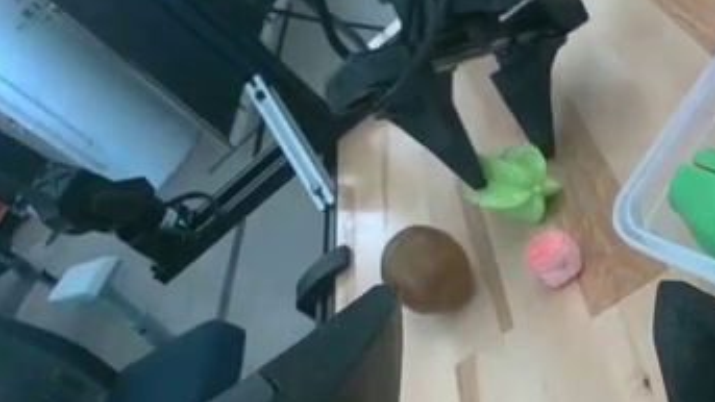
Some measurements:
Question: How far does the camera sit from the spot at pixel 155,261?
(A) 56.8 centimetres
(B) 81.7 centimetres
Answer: (B)

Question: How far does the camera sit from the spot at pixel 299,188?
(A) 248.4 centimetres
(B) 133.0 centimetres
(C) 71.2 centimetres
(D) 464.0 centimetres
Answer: (C)

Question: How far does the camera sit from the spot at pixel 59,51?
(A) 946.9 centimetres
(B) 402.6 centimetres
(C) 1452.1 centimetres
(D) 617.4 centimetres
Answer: (B)

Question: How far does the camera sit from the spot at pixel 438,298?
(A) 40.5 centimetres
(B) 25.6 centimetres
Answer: (A)

